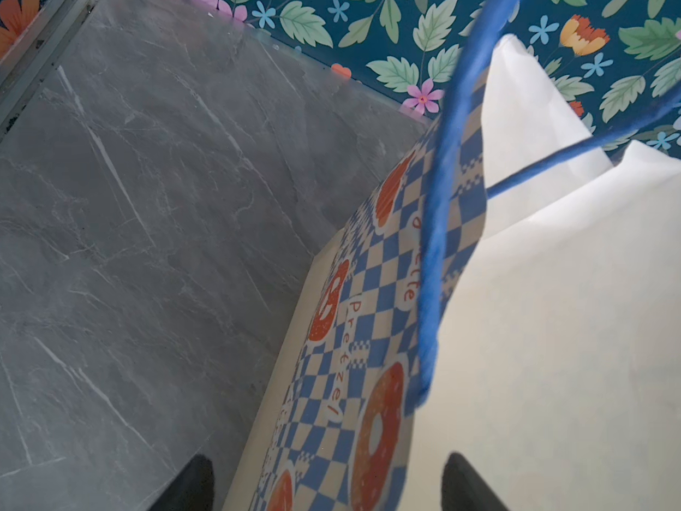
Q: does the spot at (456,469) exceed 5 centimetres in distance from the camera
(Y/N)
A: Y.
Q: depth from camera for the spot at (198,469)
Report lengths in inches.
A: About 2.9 inches.
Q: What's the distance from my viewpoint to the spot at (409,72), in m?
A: About 0.536 metres.
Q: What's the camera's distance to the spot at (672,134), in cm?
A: About 55.5 centimetres.
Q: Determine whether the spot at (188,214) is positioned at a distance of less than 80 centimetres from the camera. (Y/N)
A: Y.
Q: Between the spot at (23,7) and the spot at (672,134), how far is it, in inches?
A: About 34.1 inches.
